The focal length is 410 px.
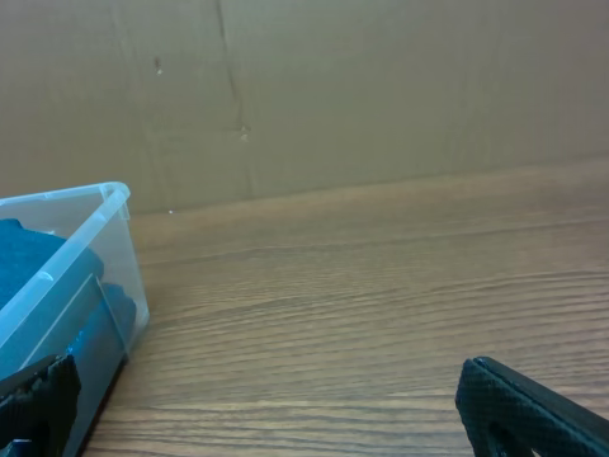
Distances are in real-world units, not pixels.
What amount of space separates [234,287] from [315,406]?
177 millimetres

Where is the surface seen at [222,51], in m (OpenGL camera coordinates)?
(-0.113, 0.244, -0.556)

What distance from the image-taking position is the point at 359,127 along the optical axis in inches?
23.80

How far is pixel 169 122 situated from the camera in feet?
1.959

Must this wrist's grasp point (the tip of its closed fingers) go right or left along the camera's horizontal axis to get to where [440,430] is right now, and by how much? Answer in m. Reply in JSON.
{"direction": "right", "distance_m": 0.095}

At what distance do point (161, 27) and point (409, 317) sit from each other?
0.484m

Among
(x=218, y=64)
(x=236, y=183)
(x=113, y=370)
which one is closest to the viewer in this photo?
(x=113, y=370)

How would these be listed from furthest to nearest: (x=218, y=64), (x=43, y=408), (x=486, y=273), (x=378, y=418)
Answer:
(x=218, y=64) > (x=486, y=273) > (x=378, y=418) > (x=43, y=408)

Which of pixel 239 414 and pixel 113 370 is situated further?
pixel 113 370

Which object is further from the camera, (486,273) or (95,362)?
(486,273)

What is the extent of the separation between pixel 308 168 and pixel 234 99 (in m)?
0.150

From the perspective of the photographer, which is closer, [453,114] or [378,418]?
[378,418]

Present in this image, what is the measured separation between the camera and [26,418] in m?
0.072

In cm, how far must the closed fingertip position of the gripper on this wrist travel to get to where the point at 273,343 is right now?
27.1

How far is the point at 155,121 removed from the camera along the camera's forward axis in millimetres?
596

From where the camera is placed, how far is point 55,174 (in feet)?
2.067

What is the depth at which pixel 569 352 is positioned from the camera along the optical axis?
31.4cm

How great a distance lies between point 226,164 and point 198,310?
28.2 cm

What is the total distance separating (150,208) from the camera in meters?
0.658

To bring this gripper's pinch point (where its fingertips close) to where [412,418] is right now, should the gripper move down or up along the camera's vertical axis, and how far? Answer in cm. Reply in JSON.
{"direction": "down", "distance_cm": 9.2}

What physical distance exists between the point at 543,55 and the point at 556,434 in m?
0.625

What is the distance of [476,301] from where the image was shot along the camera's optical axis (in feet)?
1.232

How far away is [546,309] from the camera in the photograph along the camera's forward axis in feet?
1.169

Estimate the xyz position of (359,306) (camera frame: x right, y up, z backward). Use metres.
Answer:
(0.050, -0.072, -0.387)

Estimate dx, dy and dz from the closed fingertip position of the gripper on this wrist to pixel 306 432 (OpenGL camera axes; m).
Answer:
(0.010, -0.103, -0.184)

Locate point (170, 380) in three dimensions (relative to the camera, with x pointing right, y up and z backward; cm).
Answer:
(-11.1, -12.6, -33.3)

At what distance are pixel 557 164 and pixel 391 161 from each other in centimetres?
22.6
